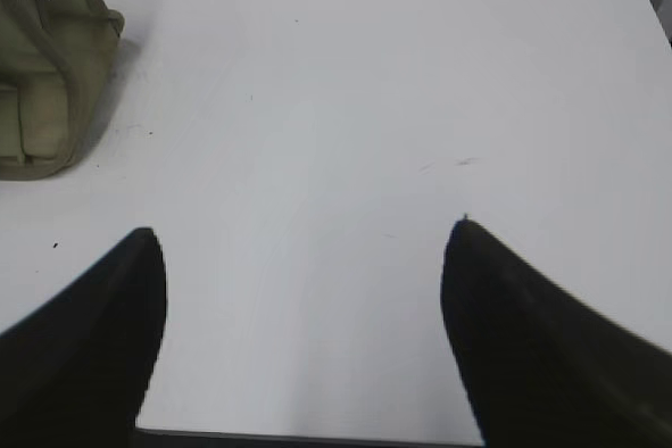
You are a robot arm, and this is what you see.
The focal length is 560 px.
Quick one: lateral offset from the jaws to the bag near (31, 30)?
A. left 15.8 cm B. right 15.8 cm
A
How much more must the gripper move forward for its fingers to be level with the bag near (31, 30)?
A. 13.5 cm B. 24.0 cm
B
